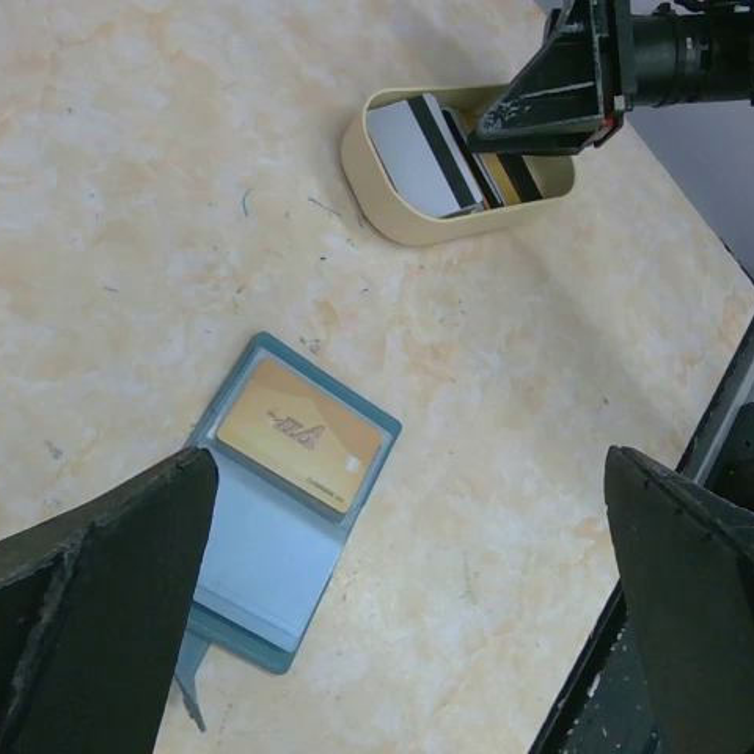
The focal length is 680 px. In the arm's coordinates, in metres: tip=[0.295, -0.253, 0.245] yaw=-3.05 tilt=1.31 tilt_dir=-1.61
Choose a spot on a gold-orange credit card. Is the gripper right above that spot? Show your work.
Gold-orange credit card: at (291, 428)
Going straight down, the gripper lands at: (195, 581)
Offset right in the image ≈ 0.040 m
Offset up in the image ≈ 0.085 m
Image right, in the arm's axes = (cos(yaw), sin(yaw)) = (cos(-3.05), sin(-3.05)) = (-0.996, -0.091)
Image up, in the arm's axes = (-sin(yaw), cos(yaw)) = (0.091, -0.996)
Move = offset right * image right + offset up * image up = 0.040 * (-0.996, -0.091) + 0.085 * (0.091, -0.996) = (-0.032, -0.088) m
Goal = tip + move = (0.295, -0.253) + (-0.032, -0.088) = (0.263, -0.341) m
Distance to move = sqrt((-0.032)^2 + (-0.088)^2) = 0.094 m
Lined up (within 0.02 m)? 0.094 >= 0.02, so no
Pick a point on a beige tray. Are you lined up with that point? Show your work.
Beige tray: at (407, 226)
Going straight down, the gripper lands at: (195, 581)
Offset right in the image ≈ 0.102 m
Offset up in the image ≈ 0.229 m
Image right, in the arm's axes = (cos(yaw), sin(yaw)) = (cos(-3.05), sin(-3.05)) = (-0.996, -0.091)
Image up, in the arm's axes = (-sin(yaw), cos(yaw)) = (0.091, -0.996)
Move = offset right * image right + offset up * image up = 0.102 * (-0.996, -0.091) + 0.229 * (0.091, -0.996) = (-0.081, -0.237) m
Goal = tip + move = (0.295, -0.253) + (-0.081, -0.237) = (0.214, -0.490) m
Distance to move = sqrt((-0.081)^2 + (-0.237)^2) = 0.250 m
Lined up (within 0.02 m)? 0.250 >= 0.02, so no
